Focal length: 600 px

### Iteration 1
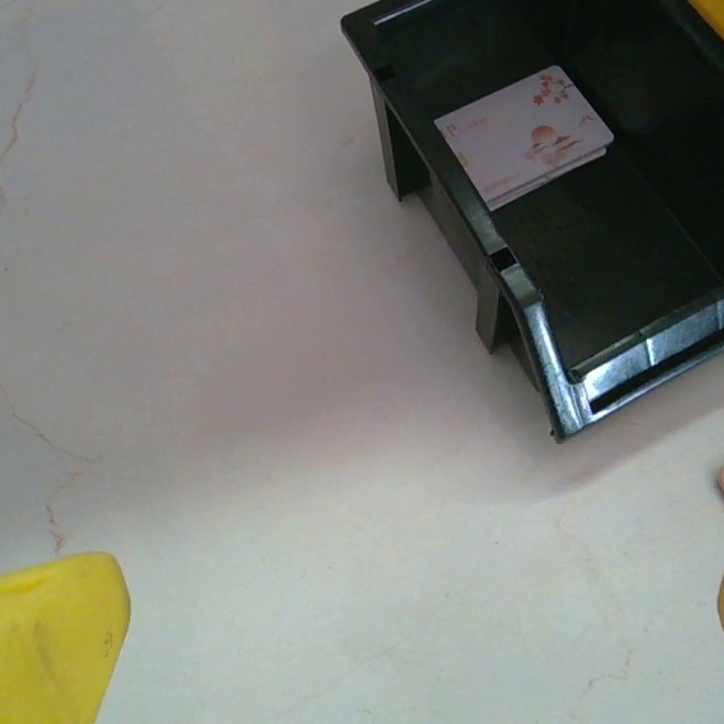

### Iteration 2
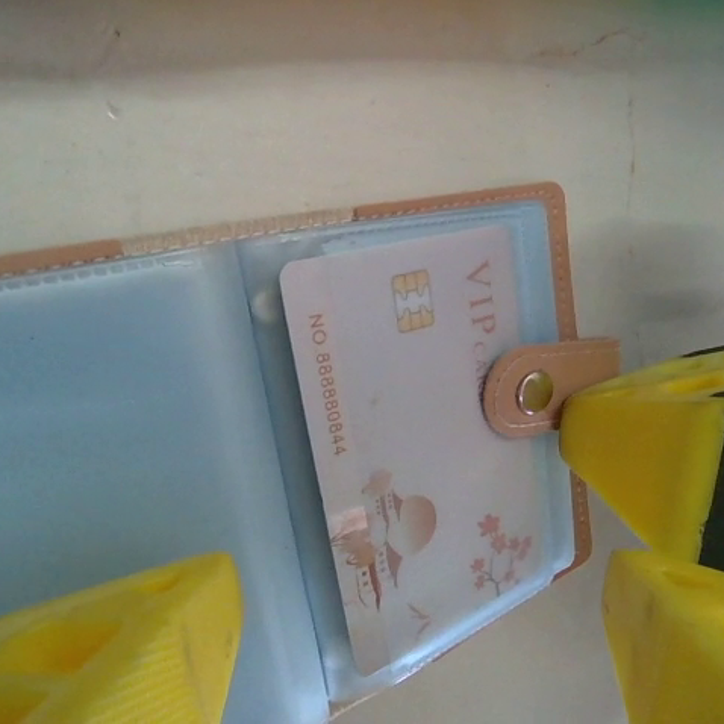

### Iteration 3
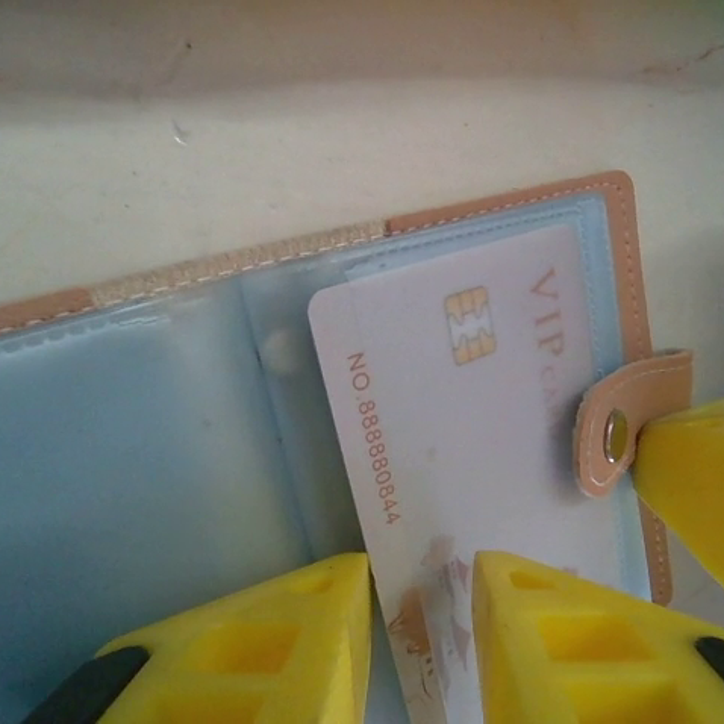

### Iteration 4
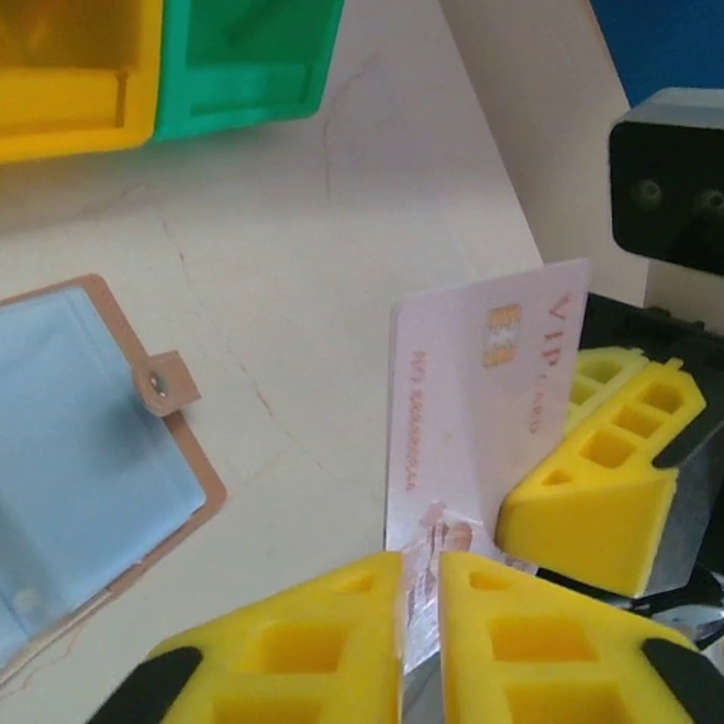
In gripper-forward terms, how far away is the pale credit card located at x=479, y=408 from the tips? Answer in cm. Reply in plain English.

2.9 cm.

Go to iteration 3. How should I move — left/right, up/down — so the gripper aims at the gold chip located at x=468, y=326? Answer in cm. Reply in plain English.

That's 0.8 cm right and 3.4 cm up.

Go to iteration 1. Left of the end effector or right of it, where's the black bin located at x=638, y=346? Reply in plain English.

Should be right.

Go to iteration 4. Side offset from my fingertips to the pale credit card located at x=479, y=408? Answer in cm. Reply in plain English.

I'd say 1.1 cm right.

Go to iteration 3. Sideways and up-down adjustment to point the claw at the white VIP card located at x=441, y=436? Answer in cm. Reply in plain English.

About 0.3 cm right and 1.8 cm up.

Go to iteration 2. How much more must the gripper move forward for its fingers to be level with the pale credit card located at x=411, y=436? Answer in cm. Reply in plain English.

3.5 cm or so.

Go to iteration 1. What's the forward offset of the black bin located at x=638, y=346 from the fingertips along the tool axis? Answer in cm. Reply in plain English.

12.4 cm ahead.

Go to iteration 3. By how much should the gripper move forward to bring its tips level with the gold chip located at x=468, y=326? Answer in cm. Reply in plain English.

2.3 cm along the approach axis.

